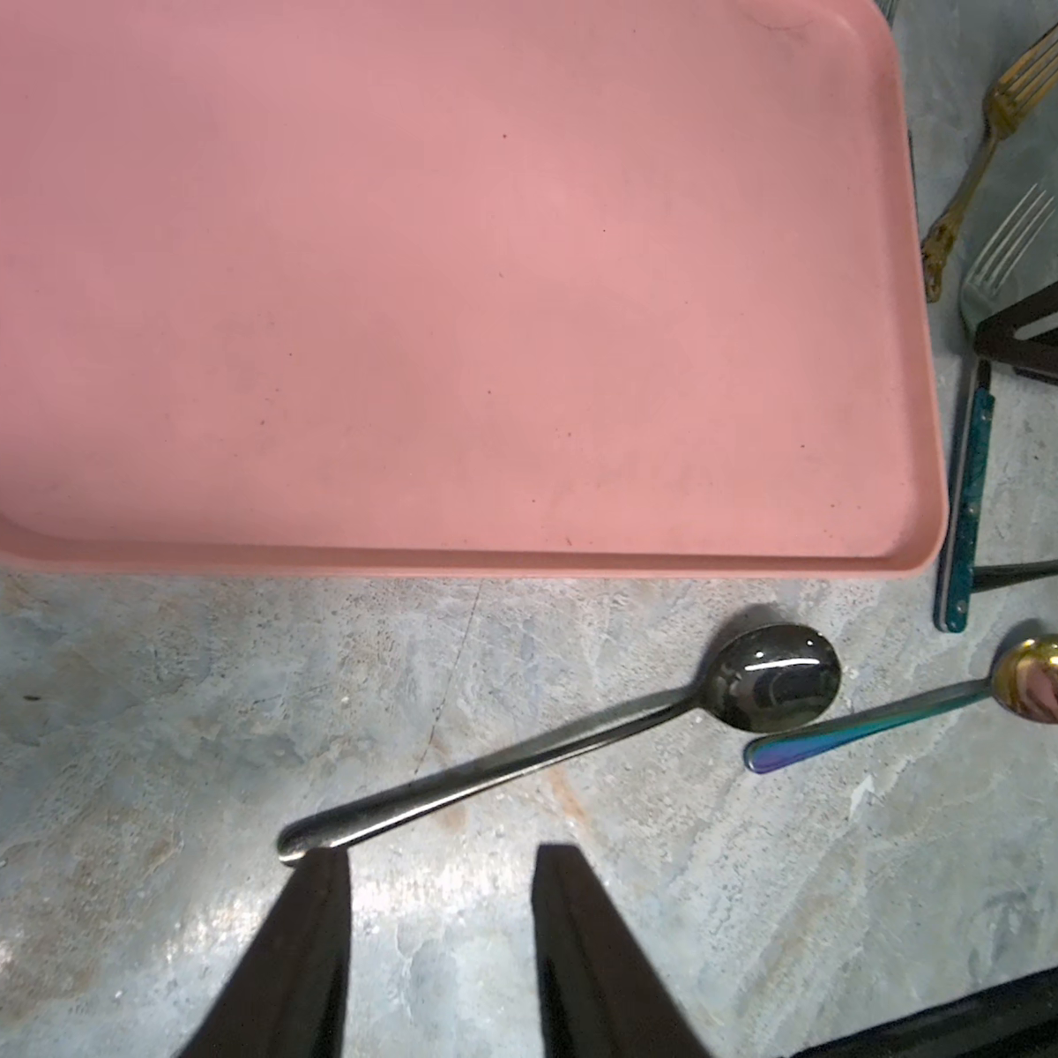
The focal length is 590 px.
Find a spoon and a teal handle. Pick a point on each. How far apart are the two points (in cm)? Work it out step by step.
Spoon: at (766, 685), depth ≈ 21.5 cm
Teal handle: at (790, 747), depth ≈ 23.5 cm
Difference in the image plane ≈ 3.5 cm
Depth difference = 23.5 - 21.5 = 2.0 cm
Total distance = sqrt(difference in the image plane^2 + depth difference^2) = sqrt(3.5^2 + 2.0^2) = 4.0 cm
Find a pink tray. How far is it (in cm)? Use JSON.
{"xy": [373, 284], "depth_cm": 19.5}
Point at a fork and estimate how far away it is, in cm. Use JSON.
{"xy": [1043, 63], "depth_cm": 35.0}
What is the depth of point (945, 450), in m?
0.294
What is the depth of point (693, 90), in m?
0.254
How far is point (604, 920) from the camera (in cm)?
7.6
